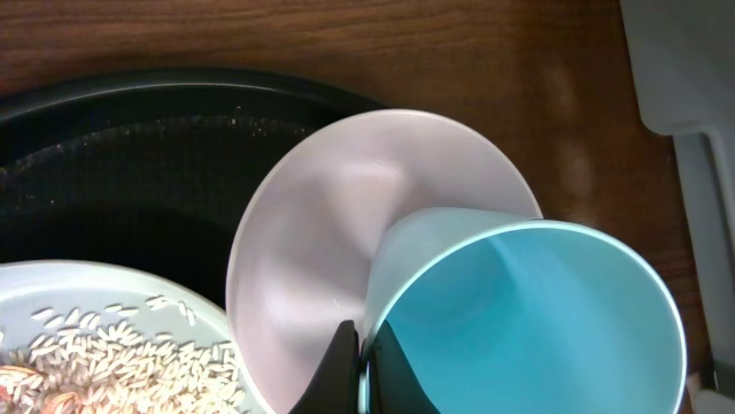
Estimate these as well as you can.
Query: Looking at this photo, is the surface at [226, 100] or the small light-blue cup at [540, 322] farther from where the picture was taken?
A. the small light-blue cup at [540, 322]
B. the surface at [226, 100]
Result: B
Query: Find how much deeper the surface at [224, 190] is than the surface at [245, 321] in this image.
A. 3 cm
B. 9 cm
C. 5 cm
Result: C
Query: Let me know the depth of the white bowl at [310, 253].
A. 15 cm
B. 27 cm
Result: A
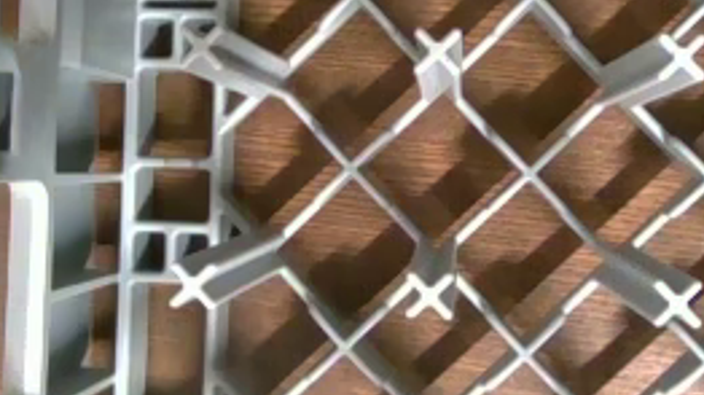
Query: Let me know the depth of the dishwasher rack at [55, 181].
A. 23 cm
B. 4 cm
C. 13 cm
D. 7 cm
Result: A
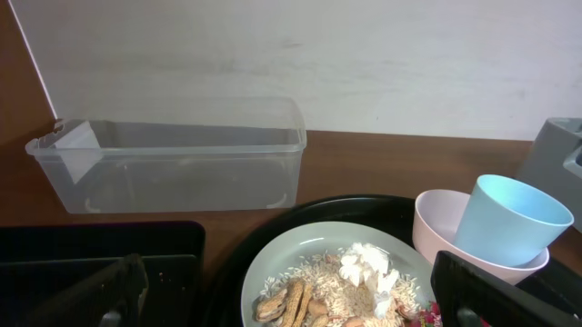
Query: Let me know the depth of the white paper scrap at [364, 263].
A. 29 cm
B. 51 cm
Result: A
